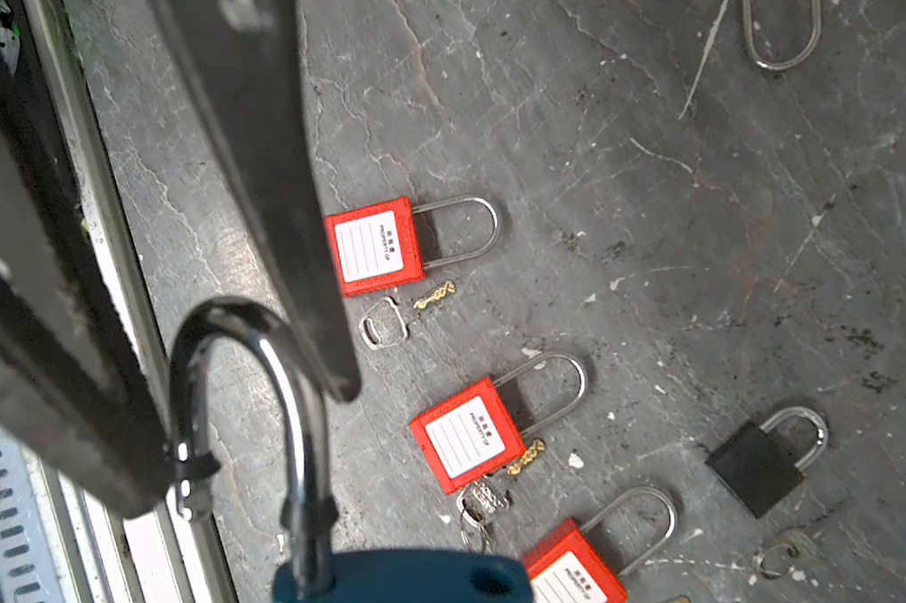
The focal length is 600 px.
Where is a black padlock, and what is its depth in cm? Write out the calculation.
Location: (761, 473)
Edge pixels: (731, 490), (818, 413)
Apparent size = √((818 − 731)² + (490 − 413)²) = 116 px
Real size ≈ 5.2 cm
Depth = focal length × real size / apparent size = 600 × 5.2 / 116 = 26.9 cm
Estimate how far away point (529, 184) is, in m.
0.30
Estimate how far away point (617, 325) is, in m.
0.29
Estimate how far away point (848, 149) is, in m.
0.27
